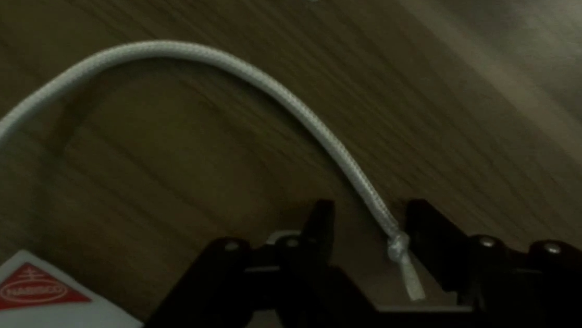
Pixel (208, 25) sits 6 inches from the camera.
The distance between the lens and pixel (395, 236) is 7 inches.
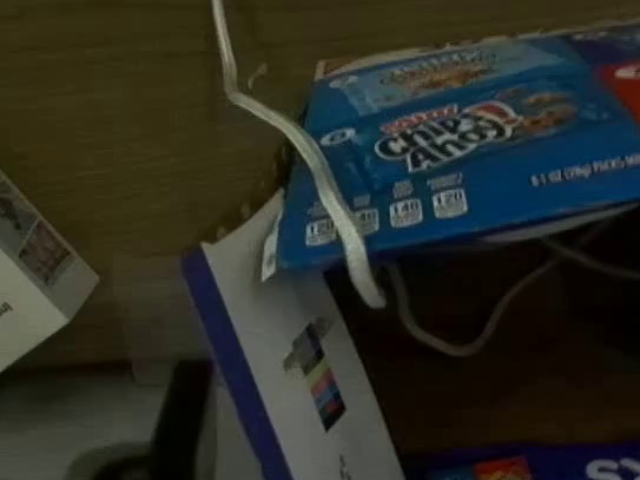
Pixel (282, 26) sits 19 inches from the camera.
The distance between the lens and pixel (551, 277) is 20 inches.
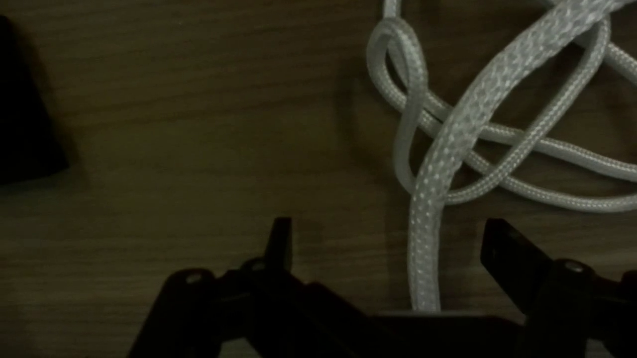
Pixel (415, 102) sits 5 inches from the camera.
The distance between the lens and pixel (308, 60) is 6 inches.
